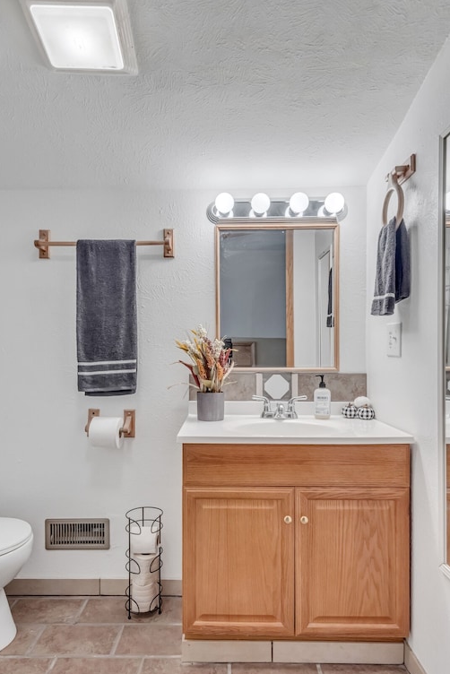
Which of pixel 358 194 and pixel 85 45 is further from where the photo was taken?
pixel 358 194

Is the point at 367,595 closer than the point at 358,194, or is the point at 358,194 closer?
the point at 367,595

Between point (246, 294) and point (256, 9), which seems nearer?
point (256, 9)

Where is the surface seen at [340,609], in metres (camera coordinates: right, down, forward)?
(0.44, 1.04, 1.92)

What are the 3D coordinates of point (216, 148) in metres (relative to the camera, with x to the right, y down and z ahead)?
(-0.04, -0.80, 2.20)

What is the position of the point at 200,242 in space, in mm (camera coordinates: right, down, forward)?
(-127, -484, 2643)

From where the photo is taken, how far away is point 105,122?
77.6 inches

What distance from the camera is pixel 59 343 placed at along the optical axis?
2.64 metres

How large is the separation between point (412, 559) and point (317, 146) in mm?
1701

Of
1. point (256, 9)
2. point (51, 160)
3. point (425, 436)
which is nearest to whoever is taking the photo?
point (256, 9)

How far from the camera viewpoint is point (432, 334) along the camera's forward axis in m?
1.72

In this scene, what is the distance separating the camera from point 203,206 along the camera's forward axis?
266 centimetres

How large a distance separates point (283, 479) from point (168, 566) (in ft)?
3.33

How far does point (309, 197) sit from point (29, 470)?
2.02m

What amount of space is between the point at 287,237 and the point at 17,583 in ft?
7.35

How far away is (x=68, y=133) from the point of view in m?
2.06

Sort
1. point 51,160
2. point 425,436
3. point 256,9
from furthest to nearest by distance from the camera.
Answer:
point 51,160 > point 425,436 > point 256,9

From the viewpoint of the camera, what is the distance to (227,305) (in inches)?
103

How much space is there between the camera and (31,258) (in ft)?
8.66

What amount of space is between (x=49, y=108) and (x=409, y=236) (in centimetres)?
140

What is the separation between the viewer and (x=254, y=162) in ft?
7.74

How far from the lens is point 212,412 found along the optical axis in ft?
7.86

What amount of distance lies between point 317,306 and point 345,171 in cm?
66
